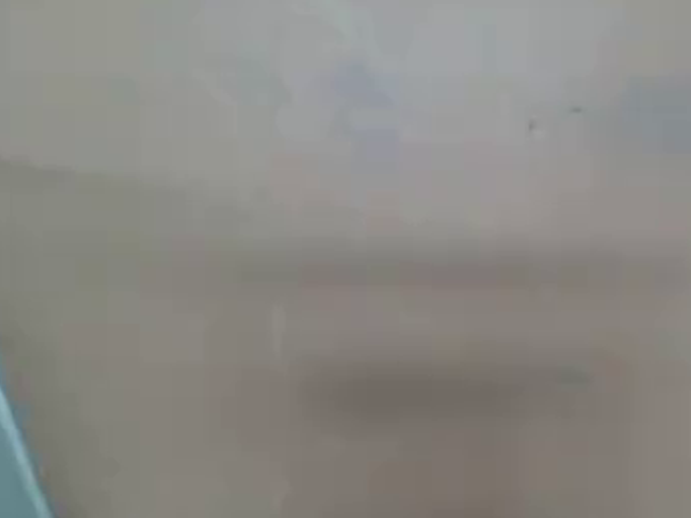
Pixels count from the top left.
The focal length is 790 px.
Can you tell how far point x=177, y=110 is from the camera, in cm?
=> 57.1 cm
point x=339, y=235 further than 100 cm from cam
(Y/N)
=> N
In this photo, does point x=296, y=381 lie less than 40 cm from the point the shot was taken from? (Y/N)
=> N
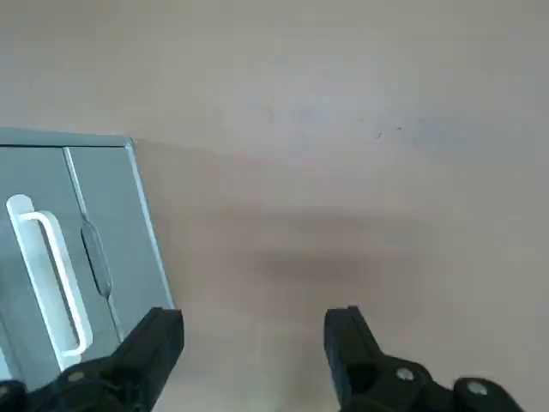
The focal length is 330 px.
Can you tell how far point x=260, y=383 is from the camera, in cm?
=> 64.9 cm
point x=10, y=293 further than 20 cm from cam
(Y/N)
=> Y
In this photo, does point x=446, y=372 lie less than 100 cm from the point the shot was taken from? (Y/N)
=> Y
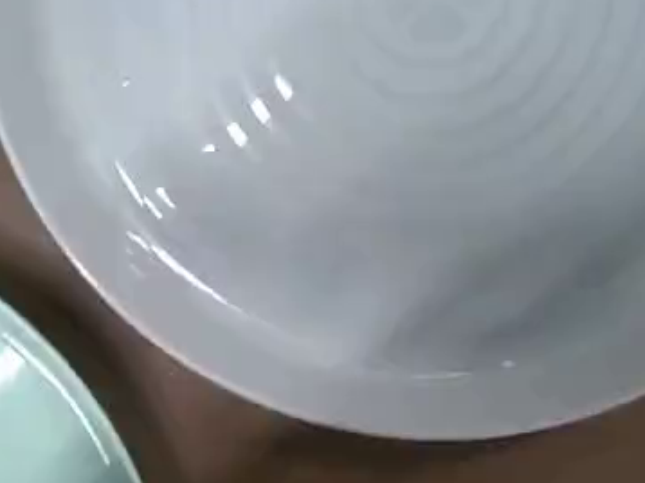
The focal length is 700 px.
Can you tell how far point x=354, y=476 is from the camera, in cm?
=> 16.1 cm
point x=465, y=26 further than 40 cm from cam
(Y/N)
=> N
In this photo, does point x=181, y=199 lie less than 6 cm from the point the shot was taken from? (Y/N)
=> N
